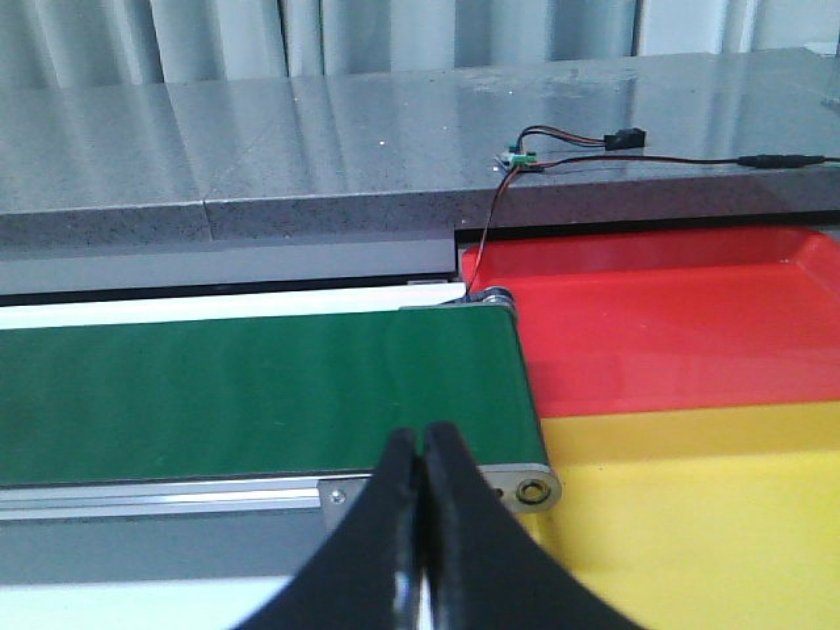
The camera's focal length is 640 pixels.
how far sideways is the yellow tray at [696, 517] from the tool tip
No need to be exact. 6 in right
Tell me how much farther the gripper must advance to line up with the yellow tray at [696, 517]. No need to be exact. 8 in
